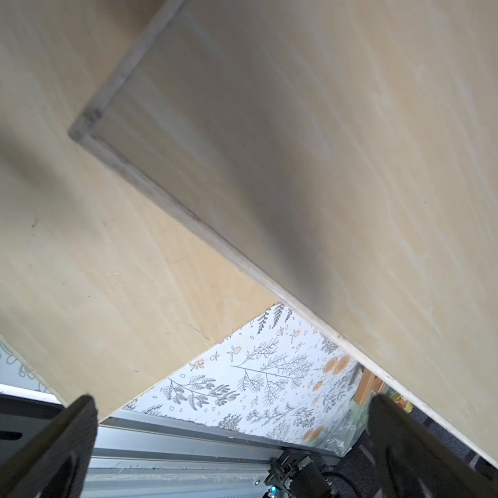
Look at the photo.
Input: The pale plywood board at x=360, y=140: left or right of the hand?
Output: Right
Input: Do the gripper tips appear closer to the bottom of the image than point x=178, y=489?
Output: No
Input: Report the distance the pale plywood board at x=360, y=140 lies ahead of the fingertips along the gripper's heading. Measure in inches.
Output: 1.8 inches
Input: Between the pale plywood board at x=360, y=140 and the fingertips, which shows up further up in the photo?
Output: The pale plywood board at x=360, y=140
